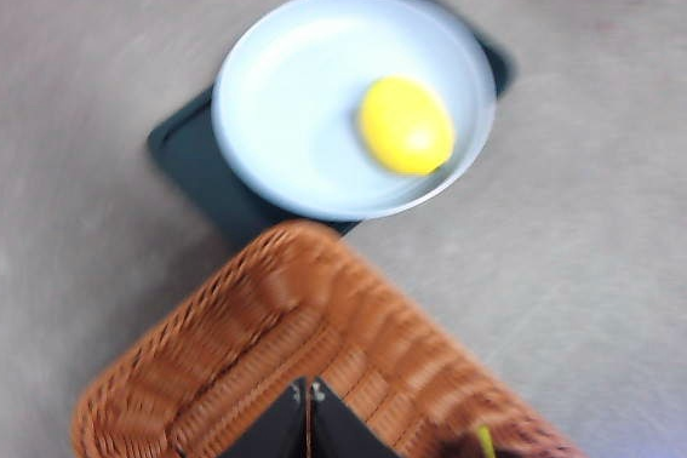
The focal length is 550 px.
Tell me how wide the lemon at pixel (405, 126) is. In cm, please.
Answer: 6 centimetres
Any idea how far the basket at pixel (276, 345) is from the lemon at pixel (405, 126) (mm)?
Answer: 173 millimetres
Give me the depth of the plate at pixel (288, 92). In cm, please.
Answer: 44 centimetres
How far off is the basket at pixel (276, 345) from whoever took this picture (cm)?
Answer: 38 centimetres
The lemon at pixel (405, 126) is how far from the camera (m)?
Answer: 0.37 metres
